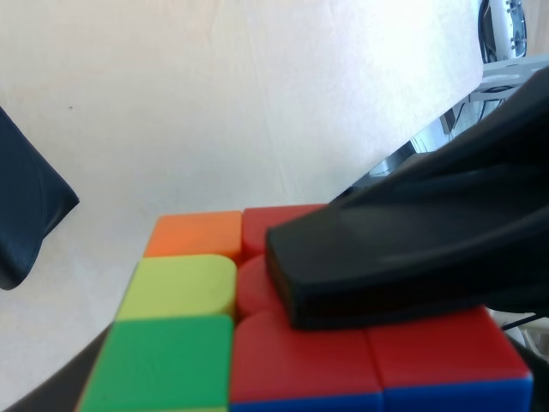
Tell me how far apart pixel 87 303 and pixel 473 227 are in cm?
32.0

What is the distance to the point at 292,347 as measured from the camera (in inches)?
3.06

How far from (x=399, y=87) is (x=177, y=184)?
13.35 inches

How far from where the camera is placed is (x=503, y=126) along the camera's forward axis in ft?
0.346

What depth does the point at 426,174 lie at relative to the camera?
107 millimetres

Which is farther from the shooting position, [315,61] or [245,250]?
[315,61]

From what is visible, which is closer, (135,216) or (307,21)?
(135,216)

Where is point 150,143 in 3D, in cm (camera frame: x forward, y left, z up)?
(39.4, 9.5, 4.8)

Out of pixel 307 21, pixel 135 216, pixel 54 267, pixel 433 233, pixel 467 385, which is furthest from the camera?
pixel 307 21

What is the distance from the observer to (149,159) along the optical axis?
0.394 meters

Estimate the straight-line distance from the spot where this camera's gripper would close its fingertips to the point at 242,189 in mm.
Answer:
341

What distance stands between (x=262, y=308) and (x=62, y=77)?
313 mm

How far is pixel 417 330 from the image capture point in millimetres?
79

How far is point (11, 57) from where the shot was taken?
327 mm

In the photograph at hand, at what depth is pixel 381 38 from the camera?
1.987ft

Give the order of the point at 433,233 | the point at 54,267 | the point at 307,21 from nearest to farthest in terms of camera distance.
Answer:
the point at 433,233
the point at 54,267
the point at 307,21

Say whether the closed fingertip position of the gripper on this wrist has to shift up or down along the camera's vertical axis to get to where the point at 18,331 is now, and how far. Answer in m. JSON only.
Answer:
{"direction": "down", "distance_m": 0.050}

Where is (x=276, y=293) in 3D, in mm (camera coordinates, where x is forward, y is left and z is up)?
(91, 0, -15)

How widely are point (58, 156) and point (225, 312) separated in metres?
0.298

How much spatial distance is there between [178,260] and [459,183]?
0.192 ft

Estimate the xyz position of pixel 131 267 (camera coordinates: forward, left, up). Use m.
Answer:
(0.382, 0.106, -0.044)

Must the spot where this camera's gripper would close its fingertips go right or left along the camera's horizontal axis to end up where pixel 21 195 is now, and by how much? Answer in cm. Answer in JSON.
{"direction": "left", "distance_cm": 15.1}

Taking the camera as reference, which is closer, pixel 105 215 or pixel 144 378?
pixel 144 378

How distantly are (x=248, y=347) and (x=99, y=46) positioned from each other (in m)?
0.339

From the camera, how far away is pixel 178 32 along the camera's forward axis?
0.413 m

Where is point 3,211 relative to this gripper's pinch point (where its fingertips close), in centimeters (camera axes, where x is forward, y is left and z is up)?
(17.2, 15.5, 2.5)

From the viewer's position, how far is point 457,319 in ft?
0.265
